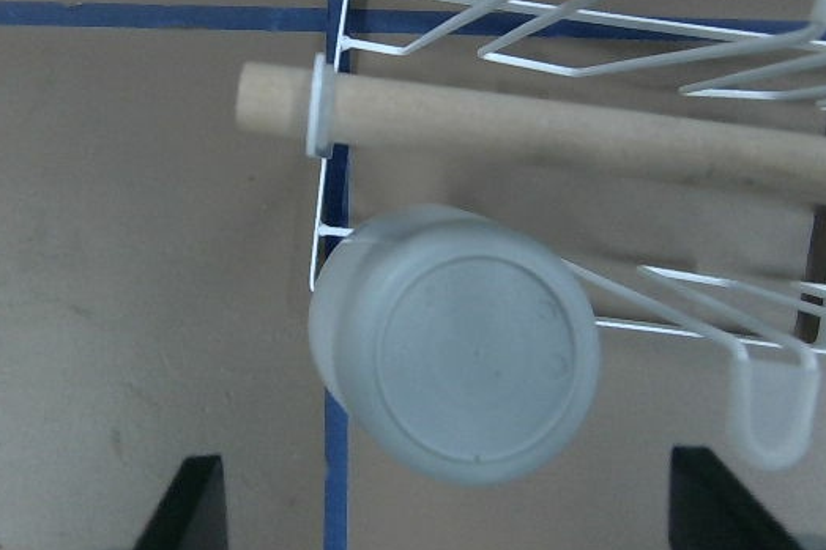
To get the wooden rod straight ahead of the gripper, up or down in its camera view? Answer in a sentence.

The answer is up.

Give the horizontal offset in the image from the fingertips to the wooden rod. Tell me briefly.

1.3 centimeters left, roughly.

